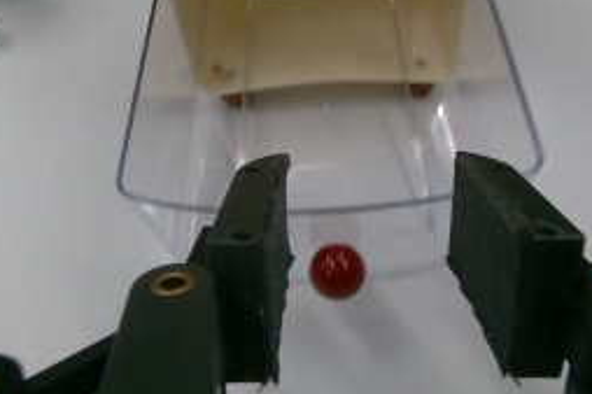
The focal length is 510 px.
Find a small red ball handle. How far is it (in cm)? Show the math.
Position in the image: (336, 271)
Opposite edges: (308, 271), (367, 271)
Size in pixels = 367 - 308 = 59 px
Real size ≈ 1.7 cm
Depth = focal length · real size / size in pixels = 510 · 1.7 / 59 = 14.7 cm
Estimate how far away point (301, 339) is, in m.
0.177
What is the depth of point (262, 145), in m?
0.248
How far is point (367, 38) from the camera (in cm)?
27.8
